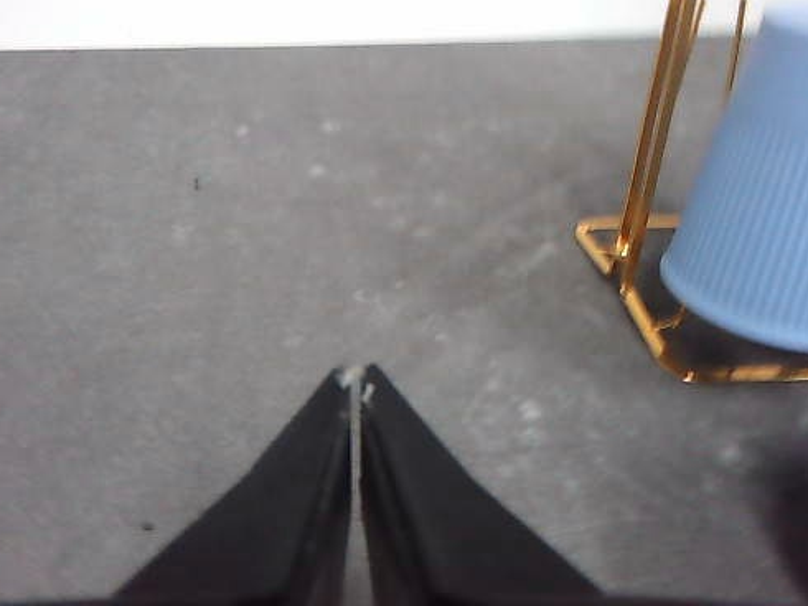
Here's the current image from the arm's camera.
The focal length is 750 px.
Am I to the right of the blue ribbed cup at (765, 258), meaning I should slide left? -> nope
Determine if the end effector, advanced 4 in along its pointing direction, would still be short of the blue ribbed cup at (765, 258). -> yep
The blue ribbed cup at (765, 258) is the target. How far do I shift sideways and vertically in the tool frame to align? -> 5.8 in to the right, 1.6 in down
